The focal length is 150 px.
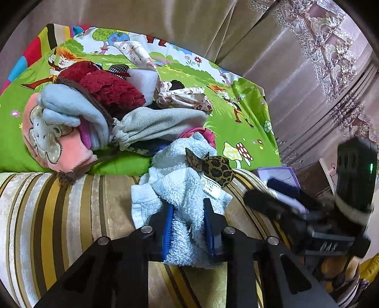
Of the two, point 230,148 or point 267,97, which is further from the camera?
point 267,97

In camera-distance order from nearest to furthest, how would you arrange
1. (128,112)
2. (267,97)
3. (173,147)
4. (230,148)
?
(128,112) < (173,147) < (230,148) < (267,97)

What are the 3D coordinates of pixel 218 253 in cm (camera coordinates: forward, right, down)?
(6.4, 1.6, 4.6)

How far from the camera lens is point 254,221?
147 millimetres

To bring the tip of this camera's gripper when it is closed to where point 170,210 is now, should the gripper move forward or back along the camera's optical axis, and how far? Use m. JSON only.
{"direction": "back", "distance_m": 0.028}

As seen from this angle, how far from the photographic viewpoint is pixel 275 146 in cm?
50.8

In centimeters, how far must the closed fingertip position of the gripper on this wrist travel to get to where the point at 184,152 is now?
6.2

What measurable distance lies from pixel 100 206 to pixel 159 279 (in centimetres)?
7.0

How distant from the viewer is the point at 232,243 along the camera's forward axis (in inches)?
2.62

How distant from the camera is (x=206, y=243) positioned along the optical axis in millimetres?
84

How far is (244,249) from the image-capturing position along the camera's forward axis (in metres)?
0.06

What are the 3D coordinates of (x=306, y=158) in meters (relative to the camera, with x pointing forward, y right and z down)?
(1.369, 1.498, -0.074)

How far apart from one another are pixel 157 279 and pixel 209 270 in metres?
0.04

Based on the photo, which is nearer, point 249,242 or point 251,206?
point 249,242

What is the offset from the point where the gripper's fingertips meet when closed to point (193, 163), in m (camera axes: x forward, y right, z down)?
(0.026, 0.007, -0.036)

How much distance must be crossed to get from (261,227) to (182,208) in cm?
10.4

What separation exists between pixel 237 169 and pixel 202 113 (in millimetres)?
123

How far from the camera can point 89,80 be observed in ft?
0.36

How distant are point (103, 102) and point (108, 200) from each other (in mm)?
96

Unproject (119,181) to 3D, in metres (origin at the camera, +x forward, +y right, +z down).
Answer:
(0.131, -0.066, 0.017)

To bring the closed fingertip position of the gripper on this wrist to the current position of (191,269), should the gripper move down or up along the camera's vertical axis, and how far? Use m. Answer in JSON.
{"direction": "down", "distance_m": 0.041}

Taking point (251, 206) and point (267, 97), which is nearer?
point (251, 206)

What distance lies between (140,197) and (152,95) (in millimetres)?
162

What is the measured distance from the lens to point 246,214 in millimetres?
150

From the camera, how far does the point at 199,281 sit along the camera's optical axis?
0.08 metres

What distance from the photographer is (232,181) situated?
19.6 cm

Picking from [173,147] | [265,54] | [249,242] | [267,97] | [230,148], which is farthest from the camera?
[267,97]
